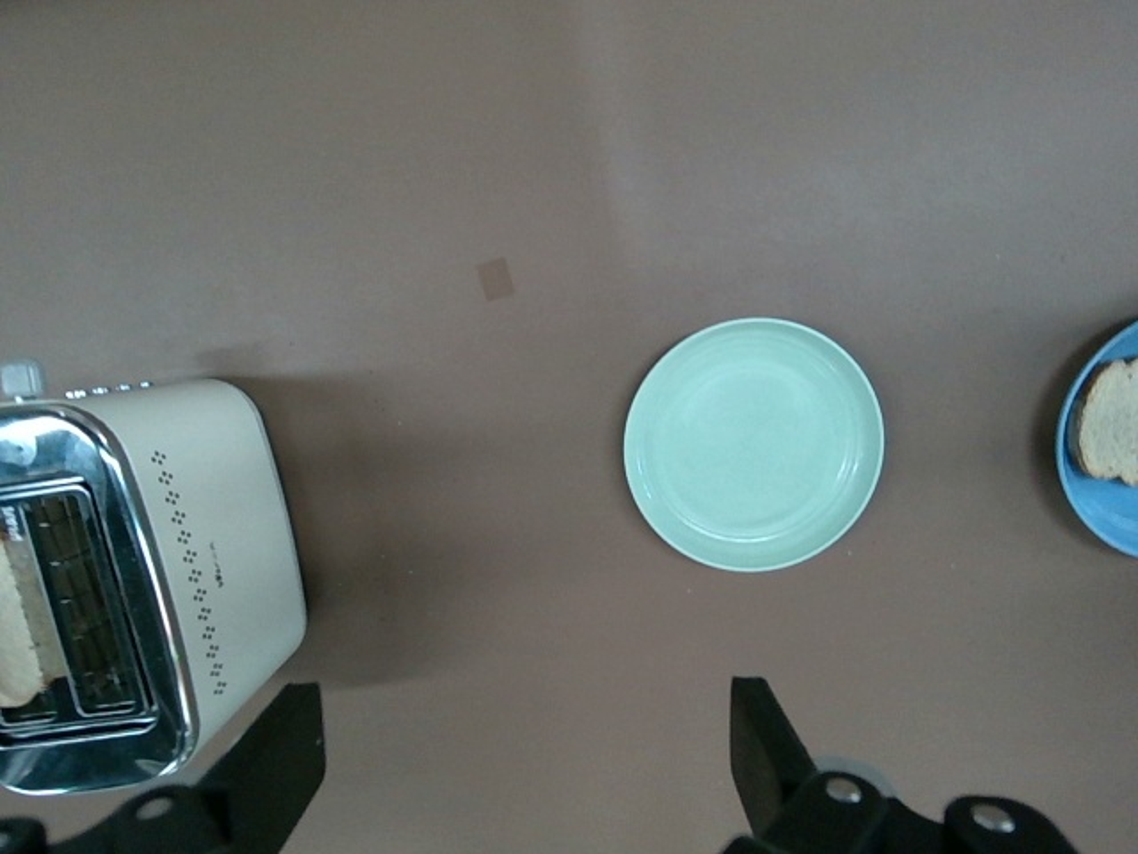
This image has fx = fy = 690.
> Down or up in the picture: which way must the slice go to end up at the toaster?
Down.
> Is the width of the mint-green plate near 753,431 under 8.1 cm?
No.
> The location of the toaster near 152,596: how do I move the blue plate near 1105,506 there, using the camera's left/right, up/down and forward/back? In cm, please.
Left 67.1 cm, down 4.2 cm, back 12.4 cm.
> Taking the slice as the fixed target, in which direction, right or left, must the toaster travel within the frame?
Right.
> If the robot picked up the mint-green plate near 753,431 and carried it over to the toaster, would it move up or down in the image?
Down.
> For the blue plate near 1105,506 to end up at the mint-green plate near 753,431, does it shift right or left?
Left.
